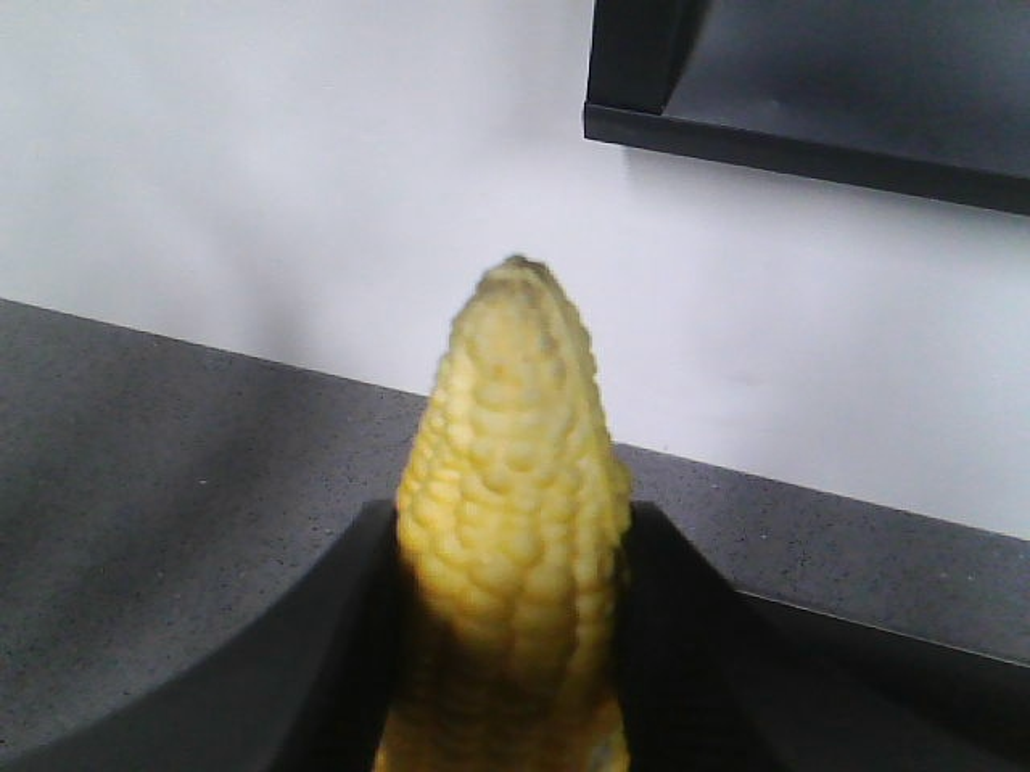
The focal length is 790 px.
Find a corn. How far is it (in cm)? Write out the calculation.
Pixel: (512, 497)
Edges: (399, 514), (628, 516)
Span in pixels = √((628 - 399)² + (516 - 514)²) = 229 px
Actual span ≈ 2.9 cm
Distance = focal length · actual span / span in pixels = 790 · 2.9 / 229 = 10.0 cm
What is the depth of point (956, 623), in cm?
55.3
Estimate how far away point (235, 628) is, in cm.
54.1
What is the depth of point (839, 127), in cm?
35.4
